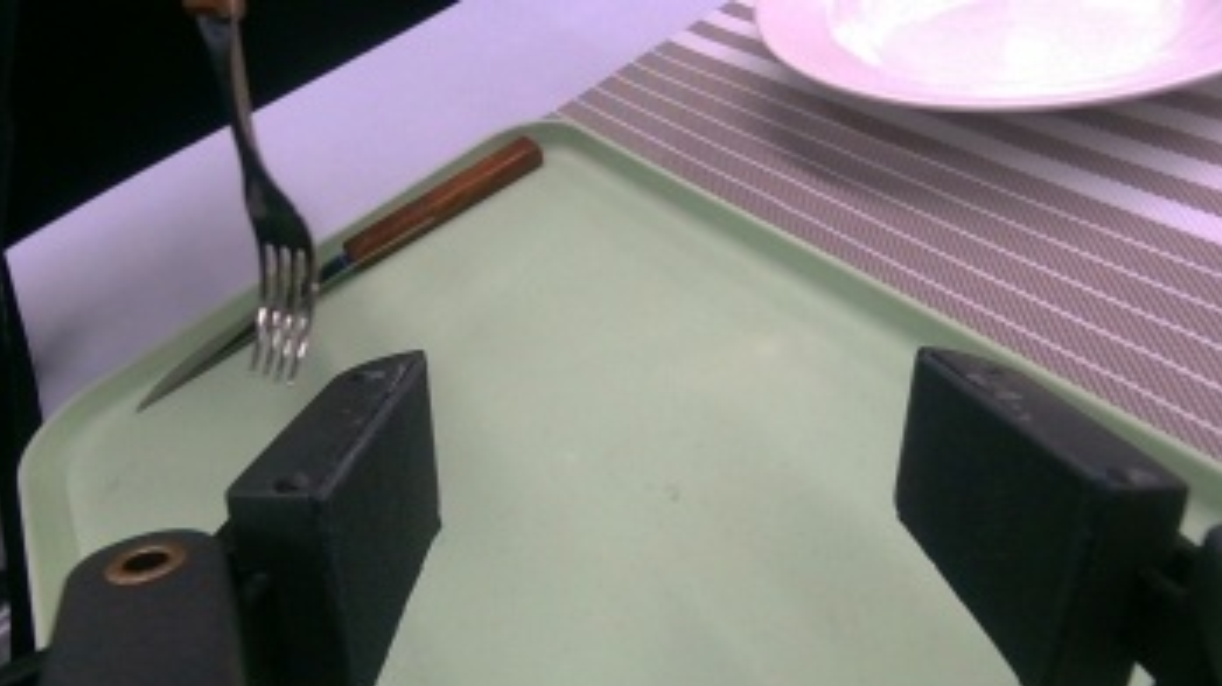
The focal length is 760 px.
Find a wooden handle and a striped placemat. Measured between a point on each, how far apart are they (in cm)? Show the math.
Wooden handle: pixel (516, 159), depth ≈ 34.1 cm
Striped placemat: pixel (1129, 236), depth ≈ 23.9 cm
Difference in the image plane ≈ 21.5 cm
Depth difference = 34.1 - 23.9 = 10.2 cm
Straight-line distance = √(difference in the image plane² + depth difference²) = √(21.5² + 10.2²) = 23.8 cm
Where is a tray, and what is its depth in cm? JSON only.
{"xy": [695, 663], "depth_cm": 18.5}
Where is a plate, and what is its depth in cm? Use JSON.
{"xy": [933, 54], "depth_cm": 31.8}
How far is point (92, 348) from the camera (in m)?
0.354
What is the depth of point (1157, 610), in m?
0.071
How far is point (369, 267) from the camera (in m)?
0.332
